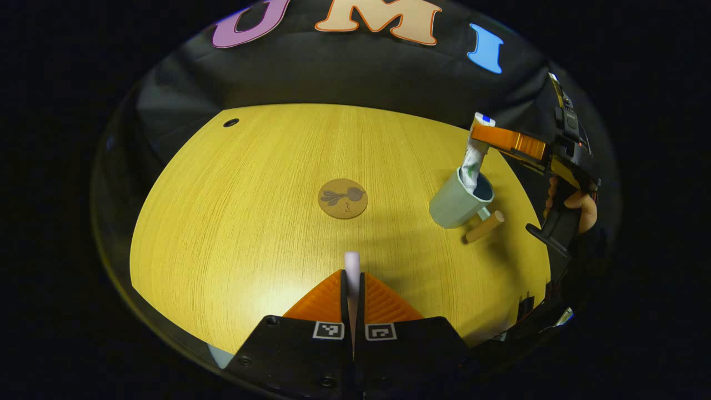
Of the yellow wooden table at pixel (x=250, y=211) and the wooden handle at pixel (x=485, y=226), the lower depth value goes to the wooden handle.
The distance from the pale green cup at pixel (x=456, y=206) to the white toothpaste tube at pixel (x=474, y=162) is 87 mm.
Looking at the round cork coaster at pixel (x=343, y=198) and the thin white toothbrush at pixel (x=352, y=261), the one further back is the round cork coaster.
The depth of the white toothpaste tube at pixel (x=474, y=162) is 210 mm.
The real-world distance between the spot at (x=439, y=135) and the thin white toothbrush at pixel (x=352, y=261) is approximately 591 mm.
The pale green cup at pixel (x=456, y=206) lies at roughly 254 mm from the camera.
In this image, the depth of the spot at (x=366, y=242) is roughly 272 mm.
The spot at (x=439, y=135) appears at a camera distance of 536 mm.
